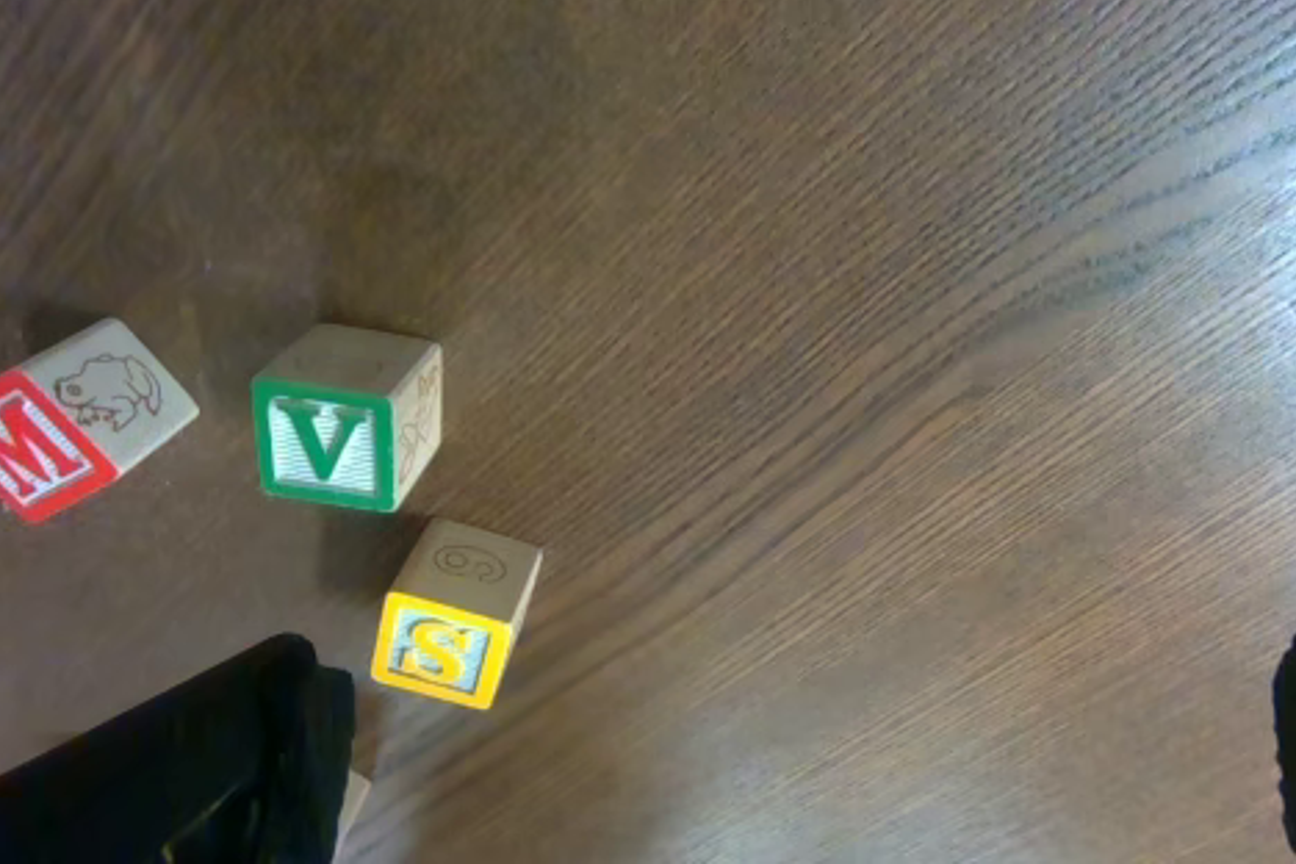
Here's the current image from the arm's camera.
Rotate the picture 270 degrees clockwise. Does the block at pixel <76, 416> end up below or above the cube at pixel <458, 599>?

below

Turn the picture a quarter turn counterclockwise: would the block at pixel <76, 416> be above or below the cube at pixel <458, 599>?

below

